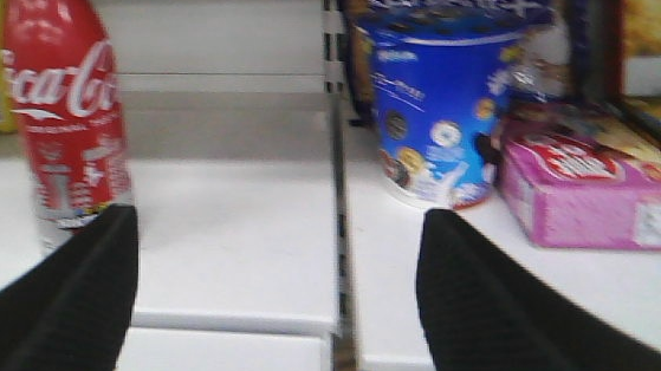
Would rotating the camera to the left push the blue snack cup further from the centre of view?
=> yes
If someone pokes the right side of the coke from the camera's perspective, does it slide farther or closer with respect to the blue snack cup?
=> farther
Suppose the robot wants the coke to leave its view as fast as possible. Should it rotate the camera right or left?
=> right
